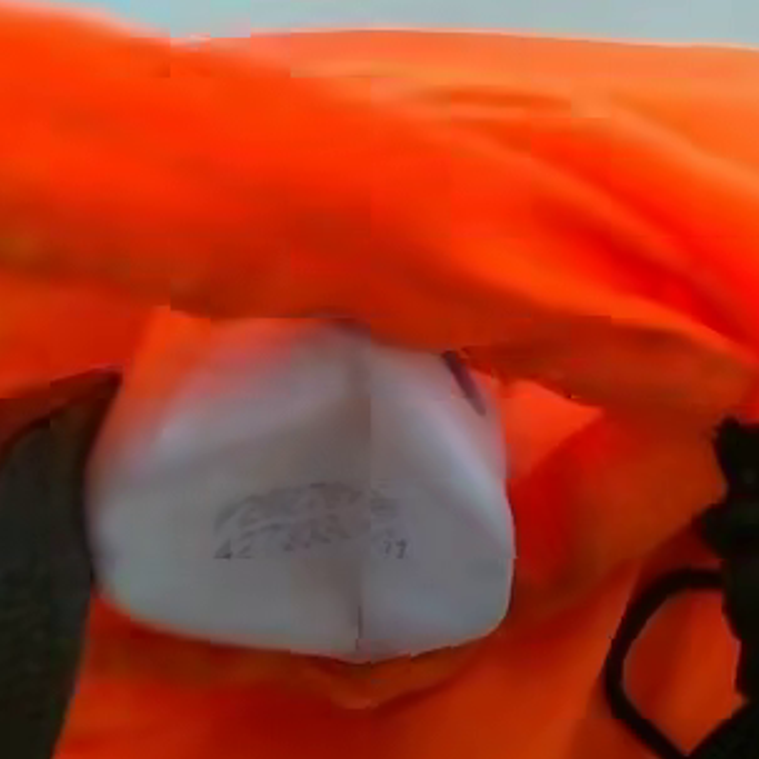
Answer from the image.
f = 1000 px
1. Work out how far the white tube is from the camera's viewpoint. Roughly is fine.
The white tube sits 91 mm from the camera.
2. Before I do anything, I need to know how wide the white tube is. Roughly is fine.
In reality, the white tube is 39 mm wide.
